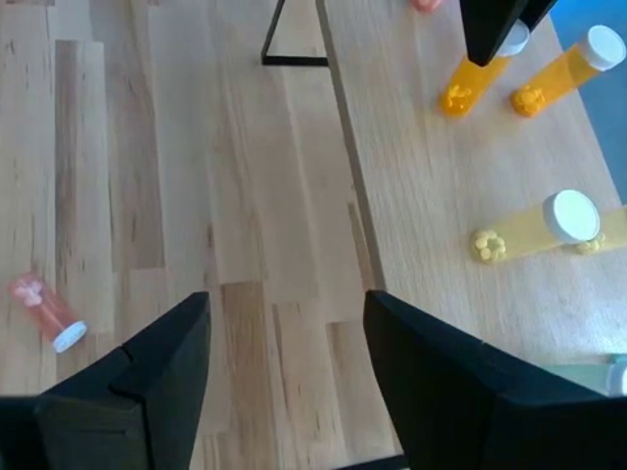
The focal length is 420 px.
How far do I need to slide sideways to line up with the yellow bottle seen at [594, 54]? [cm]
19 centimeters right

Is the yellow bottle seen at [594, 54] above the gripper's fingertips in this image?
yes

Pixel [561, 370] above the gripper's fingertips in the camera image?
no

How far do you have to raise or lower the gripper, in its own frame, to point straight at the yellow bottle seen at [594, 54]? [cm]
7 centimeters up

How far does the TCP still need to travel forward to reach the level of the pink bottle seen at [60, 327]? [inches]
7 inches

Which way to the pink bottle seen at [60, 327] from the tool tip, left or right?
left

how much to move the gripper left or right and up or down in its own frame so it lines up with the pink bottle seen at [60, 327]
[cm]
16 centimeters left, 13 centimeters down

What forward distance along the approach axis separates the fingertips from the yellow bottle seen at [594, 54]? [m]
0.17 meters

